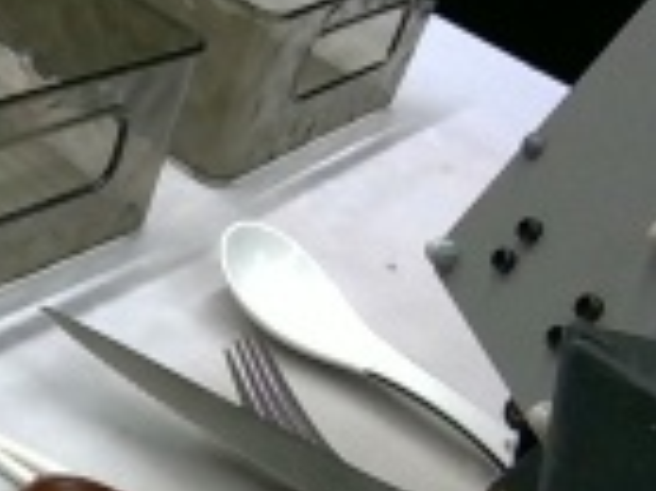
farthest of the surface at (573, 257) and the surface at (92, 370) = the surface at (92, 370)
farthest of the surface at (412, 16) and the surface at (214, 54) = the surface at (412, 16)
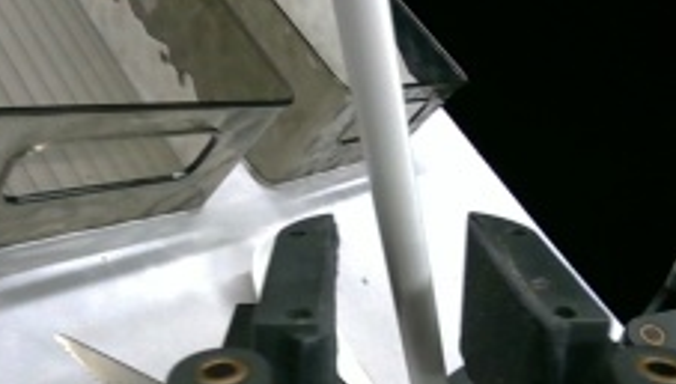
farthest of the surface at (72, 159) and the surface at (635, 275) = the surface at (635, 275)
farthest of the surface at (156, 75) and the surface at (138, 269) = the surface at (156, 75)
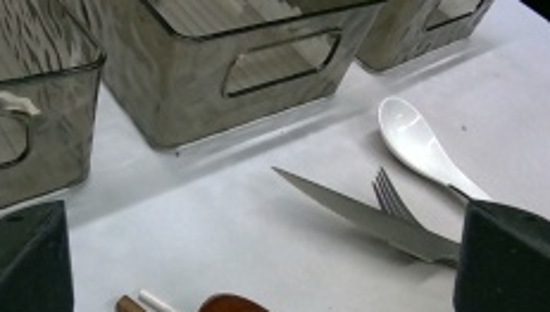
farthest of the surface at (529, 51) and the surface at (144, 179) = the surface at (529, 51)
